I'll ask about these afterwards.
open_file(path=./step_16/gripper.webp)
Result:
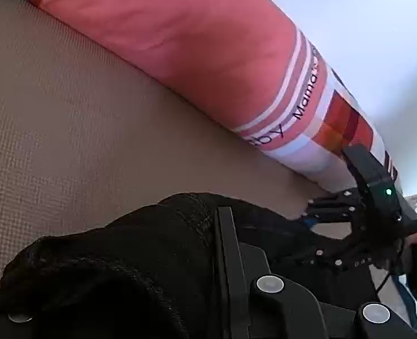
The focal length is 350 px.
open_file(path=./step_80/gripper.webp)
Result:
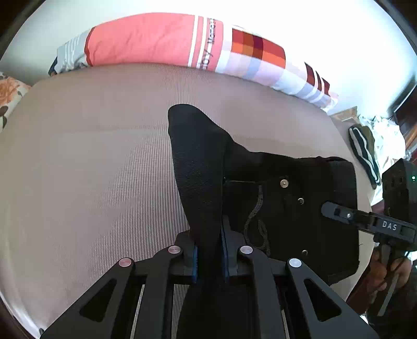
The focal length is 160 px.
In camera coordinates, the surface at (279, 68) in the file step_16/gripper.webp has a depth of 15.7 inches.
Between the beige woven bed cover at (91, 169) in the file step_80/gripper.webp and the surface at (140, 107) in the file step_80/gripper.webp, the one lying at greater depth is the surface at (140, 107) in the file step_80/gripper.webp.
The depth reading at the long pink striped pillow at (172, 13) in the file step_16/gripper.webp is 12.4 inches.
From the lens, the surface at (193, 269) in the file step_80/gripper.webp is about 2.8 inches away.
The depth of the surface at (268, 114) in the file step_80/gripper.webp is 13.9 inches.
